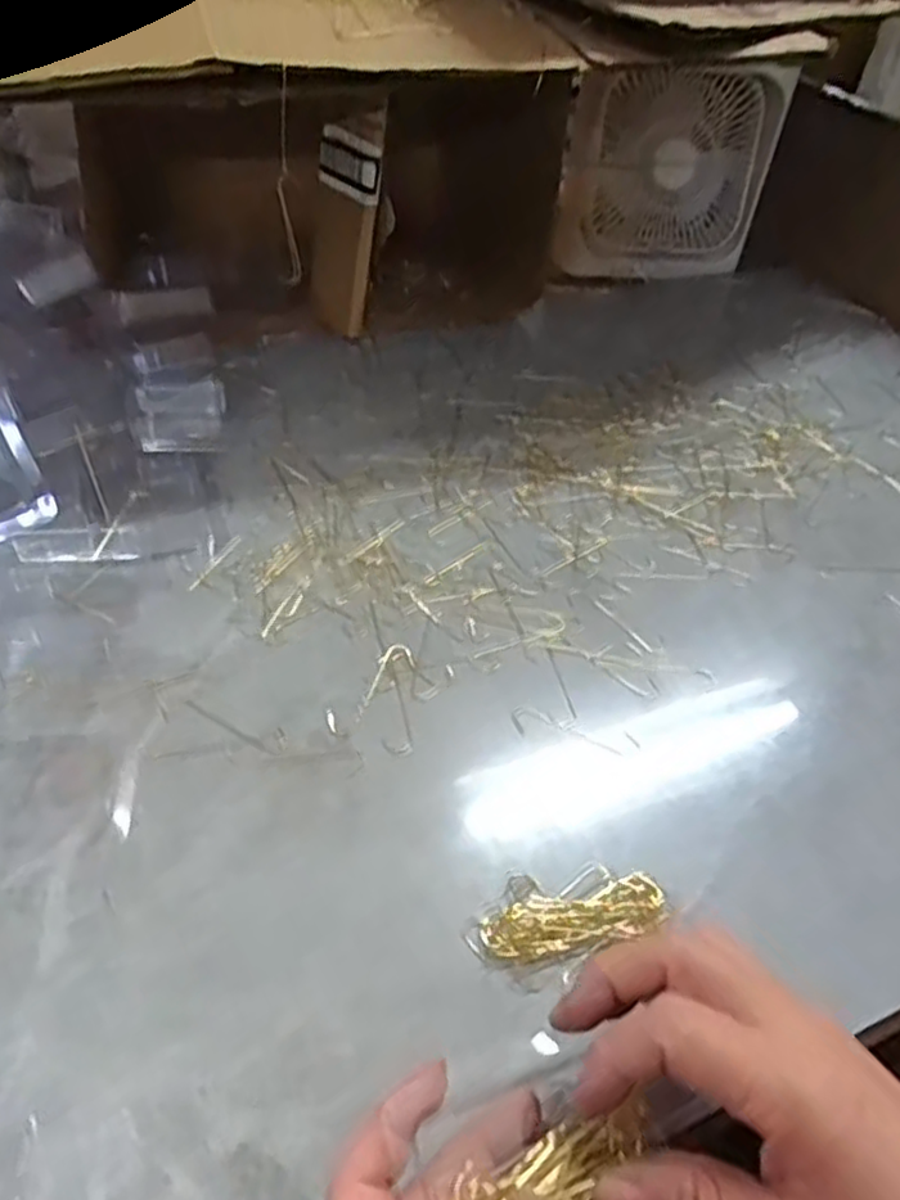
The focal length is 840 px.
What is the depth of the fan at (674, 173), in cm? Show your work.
Endpoints: (561, 161), (772, 159)
True span ≈ 20.9 cm
Span in the image = √((772 − 561)² + (161 − 159)²) = 211 px
Distance from the camera = focal length × true span ÷ span in the image = 840 × 20.9 ÷ 211 = 83.2 cm
